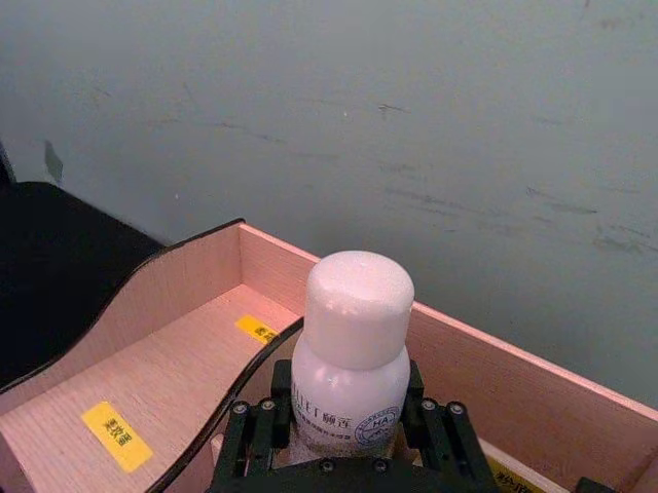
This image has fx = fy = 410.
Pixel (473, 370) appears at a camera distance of 21 cm.
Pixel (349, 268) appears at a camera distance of 12 cm.
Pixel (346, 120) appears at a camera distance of 31 cm.
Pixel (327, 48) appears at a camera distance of 29 cm.
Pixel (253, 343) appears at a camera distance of 27 cm.
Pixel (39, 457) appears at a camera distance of 20 cm.
